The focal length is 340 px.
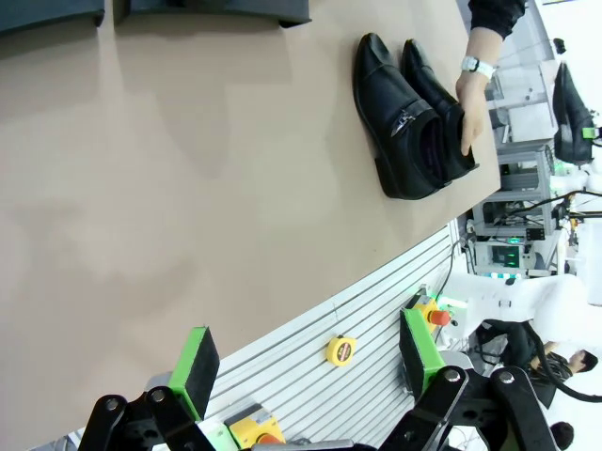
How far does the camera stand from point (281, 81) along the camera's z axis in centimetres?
40.5

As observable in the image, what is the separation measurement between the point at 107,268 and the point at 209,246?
111 mm

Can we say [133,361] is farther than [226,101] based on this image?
No

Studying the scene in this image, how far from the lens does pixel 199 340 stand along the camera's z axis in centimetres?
12.5

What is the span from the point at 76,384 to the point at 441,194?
67.3 cm

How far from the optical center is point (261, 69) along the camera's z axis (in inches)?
15.22

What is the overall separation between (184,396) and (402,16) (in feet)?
2.38

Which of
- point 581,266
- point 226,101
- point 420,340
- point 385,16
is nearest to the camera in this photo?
point 420,340

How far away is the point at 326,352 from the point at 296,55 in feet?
1.73

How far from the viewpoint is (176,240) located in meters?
0.33

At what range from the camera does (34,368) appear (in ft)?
0.76

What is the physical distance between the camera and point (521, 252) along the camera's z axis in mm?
2469

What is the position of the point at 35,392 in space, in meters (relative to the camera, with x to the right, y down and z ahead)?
(-0.261, 0.156, 0.229)

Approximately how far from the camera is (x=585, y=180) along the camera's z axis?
1.82 meters

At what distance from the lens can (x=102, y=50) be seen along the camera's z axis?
26.8cm

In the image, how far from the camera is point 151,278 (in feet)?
1.03

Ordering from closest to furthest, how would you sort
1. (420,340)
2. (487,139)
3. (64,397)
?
(420,340) < (64,397) < (487,139)

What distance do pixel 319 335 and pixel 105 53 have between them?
57.7 cm

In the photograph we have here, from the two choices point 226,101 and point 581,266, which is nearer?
point 226,101

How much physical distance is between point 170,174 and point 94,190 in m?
0.08

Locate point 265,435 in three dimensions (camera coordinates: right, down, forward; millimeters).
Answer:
(-61, 330, 482)

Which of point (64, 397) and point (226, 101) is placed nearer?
point (64, 397)

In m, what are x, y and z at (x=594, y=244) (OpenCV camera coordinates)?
(2.659, 0.122, 2.301)
